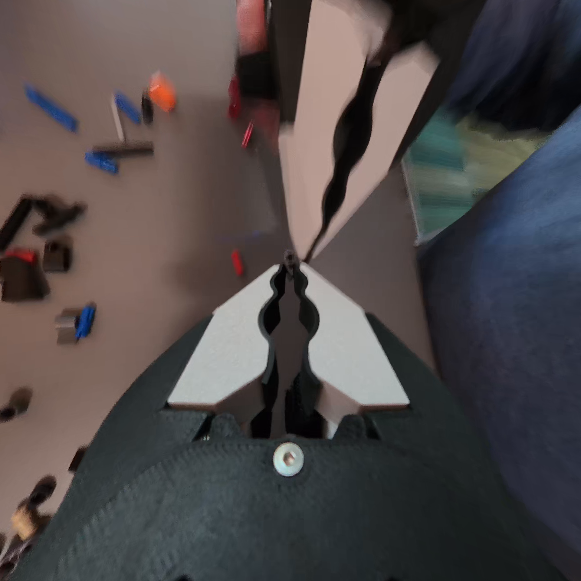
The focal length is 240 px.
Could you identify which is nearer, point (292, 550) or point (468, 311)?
point (292, 550)

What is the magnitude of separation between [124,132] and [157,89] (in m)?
0.036

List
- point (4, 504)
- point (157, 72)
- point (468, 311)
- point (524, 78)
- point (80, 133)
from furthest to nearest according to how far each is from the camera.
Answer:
point (524, 78) → point (468, 311) → point (157, 72) → point (80, 133) → point (4, 504)

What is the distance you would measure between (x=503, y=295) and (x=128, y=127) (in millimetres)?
288

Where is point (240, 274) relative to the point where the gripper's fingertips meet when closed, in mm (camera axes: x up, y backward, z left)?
(-4, -20, 35)

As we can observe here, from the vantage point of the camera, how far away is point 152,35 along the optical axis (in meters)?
0.169

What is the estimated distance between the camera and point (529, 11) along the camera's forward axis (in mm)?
198

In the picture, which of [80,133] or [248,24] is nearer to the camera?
[248,24]

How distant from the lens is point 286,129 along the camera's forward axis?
10.0 cm

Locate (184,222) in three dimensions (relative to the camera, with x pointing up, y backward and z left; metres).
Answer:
(0.045, -0.160, 0.070)

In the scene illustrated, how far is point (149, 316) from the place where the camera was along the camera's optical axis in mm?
144

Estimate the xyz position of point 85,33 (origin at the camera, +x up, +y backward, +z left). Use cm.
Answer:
(15.9, -15.0, 12.7)

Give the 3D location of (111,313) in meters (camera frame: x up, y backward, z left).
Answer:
(-0.013, -0.136, 0.100)

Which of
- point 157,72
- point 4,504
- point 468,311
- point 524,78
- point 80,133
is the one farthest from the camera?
point 524,78

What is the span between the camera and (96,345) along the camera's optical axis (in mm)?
131

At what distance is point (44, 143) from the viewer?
13.3 cm

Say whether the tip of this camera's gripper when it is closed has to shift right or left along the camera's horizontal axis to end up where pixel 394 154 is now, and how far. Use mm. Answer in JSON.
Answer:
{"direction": "right", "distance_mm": 51}

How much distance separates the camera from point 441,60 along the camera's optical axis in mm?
106

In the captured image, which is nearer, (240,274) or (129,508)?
(129,508)

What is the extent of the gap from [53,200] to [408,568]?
0.196 metres

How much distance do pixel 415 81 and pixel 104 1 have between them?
0.675 ft

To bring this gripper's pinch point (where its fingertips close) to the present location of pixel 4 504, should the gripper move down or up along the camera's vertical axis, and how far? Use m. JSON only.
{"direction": "down", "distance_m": 0.111}

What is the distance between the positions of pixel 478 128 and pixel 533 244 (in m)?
3.293

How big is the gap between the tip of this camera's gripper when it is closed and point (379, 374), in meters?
0.094

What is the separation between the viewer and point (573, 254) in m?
0.156

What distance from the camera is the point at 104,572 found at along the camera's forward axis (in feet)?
0.121

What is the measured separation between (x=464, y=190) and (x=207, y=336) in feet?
9.260
